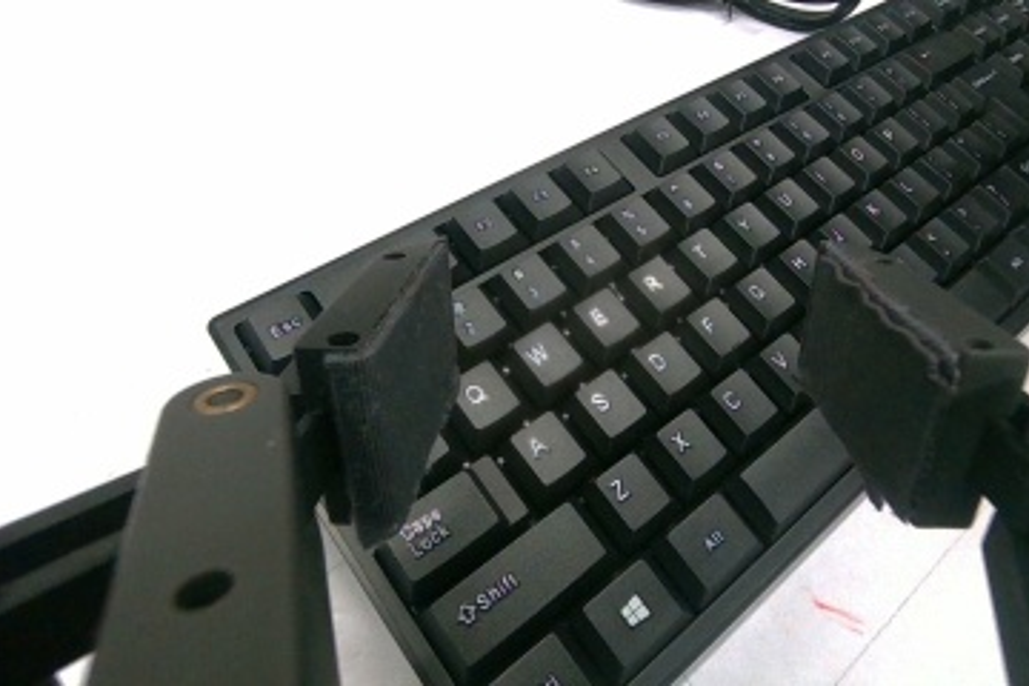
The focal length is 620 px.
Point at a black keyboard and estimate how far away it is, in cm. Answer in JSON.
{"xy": [944, 135], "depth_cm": 22.1}
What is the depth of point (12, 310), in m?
0.16
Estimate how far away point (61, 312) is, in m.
0.16
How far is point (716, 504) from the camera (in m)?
0.14
